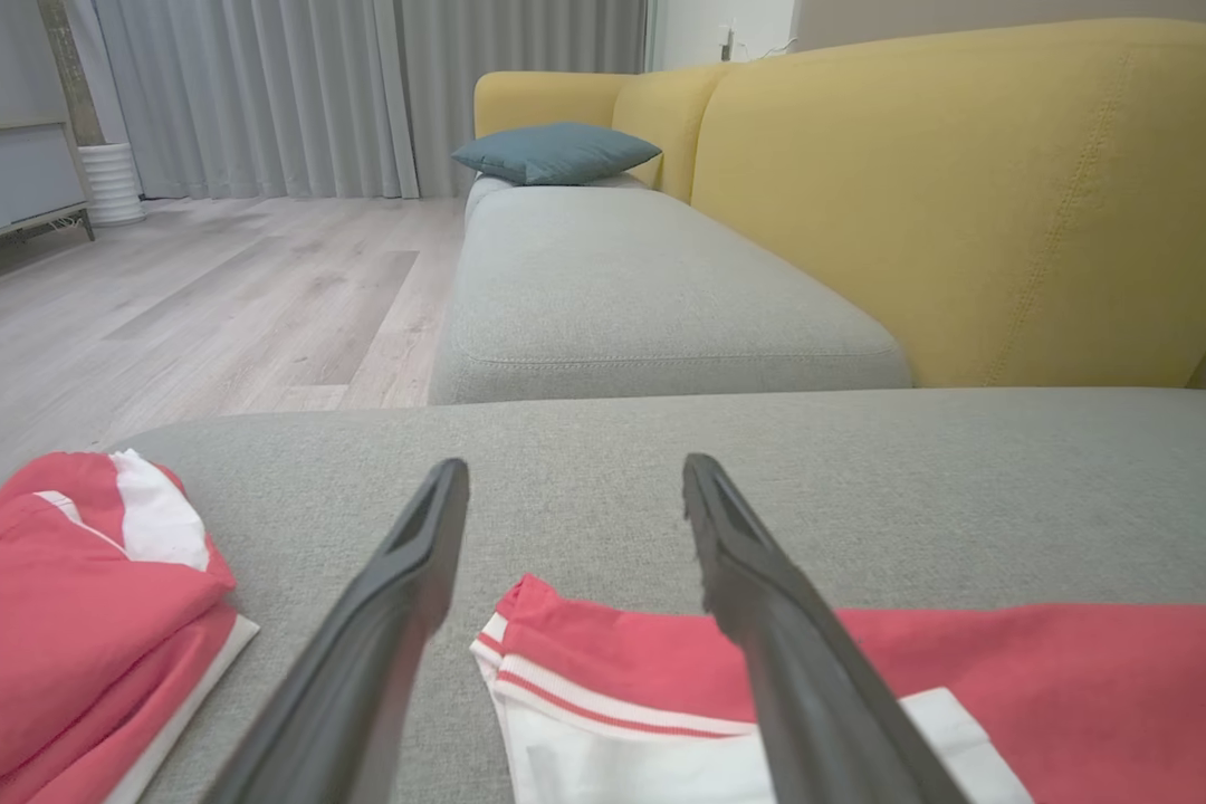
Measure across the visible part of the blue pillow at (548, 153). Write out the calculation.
Real size ~ 65.1 cm
Edges: (453, 153), (659, 153)
Size in the image = 659 - 453 = 206 px
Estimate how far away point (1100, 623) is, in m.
0.216
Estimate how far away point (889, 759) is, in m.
0.053
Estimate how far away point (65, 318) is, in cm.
154.1
